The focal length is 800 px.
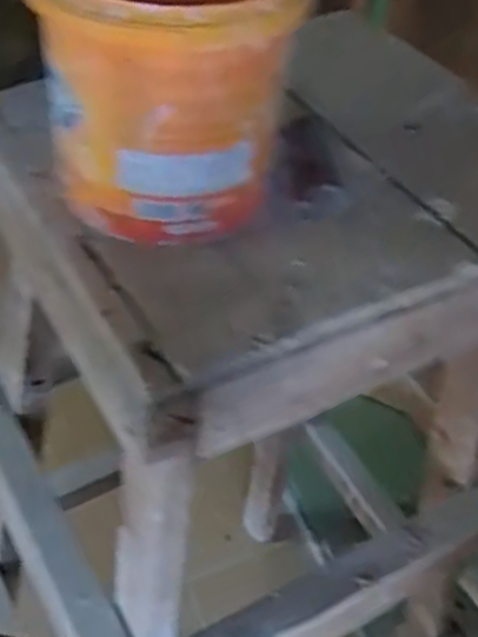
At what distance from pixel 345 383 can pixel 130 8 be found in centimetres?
26.1

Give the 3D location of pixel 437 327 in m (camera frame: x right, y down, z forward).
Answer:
(0.130, 0.005, 0.534)

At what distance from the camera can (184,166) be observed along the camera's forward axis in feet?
1.549

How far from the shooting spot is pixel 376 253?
526mm

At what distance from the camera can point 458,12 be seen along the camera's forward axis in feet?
4.163

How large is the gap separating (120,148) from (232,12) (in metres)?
0.106

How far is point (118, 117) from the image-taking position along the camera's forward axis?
0.451 m

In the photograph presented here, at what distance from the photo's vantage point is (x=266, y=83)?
17.74 inches

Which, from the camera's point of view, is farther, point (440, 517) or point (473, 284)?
point (440, 517)

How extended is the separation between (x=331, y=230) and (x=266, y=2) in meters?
0.164

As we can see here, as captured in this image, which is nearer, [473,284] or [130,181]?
[130,181]

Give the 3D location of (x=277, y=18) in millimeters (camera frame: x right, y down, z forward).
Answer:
(20, -162, 425)

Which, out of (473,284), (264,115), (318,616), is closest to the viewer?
(264,115)

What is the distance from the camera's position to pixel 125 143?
0.463 meters

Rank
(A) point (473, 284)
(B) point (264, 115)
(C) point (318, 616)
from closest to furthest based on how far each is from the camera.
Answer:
(B) point (264, 115)
(A) point (473, 284)
(C) point (318, 616)

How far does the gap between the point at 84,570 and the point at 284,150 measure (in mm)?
509

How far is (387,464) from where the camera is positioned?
1829 mm

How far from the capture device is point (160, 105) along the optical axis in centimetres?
43.3

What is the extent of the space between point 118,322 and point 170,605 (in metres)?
0.279

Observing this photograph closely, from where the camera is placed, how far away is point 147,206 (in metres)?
0.494

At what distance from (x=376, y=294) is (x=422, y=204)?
102 mm

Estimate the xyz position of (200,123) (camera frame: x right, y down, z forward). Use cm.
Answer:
(-2.2, -11.1, 44.9)
